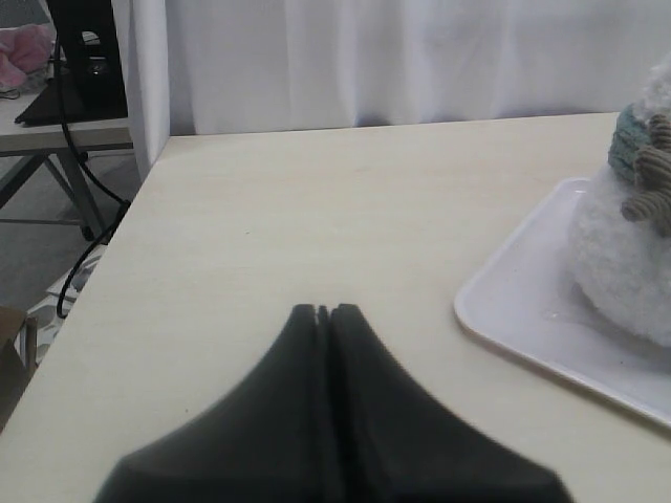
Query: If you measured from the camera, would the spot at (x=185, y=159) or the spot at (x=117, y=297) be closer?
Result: The spot at (x=117, y=297) is in front.
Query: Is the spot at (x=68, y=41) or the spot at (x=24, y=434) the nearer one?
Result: the spot at (x=24, y=434)
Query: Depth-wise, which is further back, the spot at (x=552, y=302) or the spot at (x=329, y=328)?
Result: The more distant is the spot at (x=552, y=302).
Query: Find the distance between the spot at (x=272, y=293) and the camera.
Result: Maybe 460 mm.
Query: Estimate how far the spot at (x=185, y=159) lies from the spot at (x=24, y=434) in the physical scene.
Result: About 414 mm apart.
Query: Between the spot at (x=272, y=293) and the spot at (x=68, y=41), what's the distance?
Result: Straight line: 631 mm.
